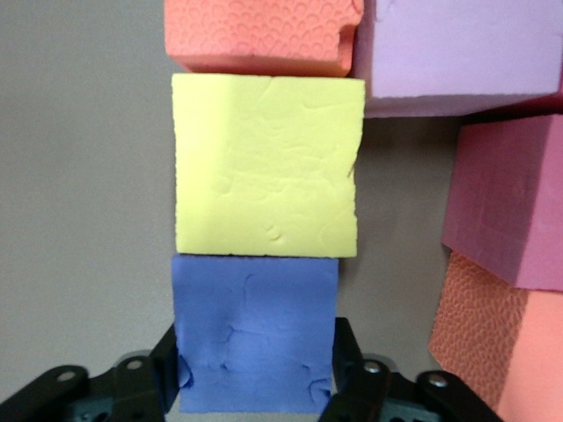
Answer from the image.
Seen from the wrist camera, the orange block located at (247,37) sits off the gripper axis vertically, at 12.0cm up.
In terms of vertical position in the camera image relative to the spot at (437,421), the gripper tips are further up.
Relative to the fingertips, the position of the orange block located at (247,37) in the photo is higher.
